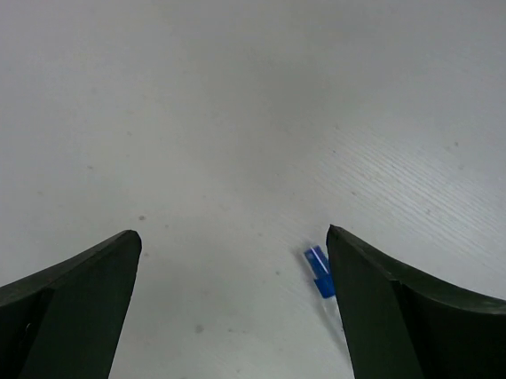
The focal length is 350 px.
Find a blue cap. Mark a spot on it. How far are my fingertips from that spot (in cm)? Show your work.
Where the fingertips would meet: at (232, 236), depth ≈ 14.9 cm
Blue cap: at (319, 263), depth ≈ 27.2 cm
Forward = object depth - fingertip depth = 27.2 - 14.9 = 12.3 cm
Right of the fingertips ≈ 6.3 cm
Down from the fingertips ≈ 3.7 cm
Straight-line distance = √(forward² + right² + down²) = √(12.3² + 6.3² + 3.7²) = 14.3 cm
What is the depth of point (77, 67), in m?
0.341
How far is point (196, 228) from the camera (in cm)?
30.9
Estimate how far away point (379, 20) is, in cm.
29.9
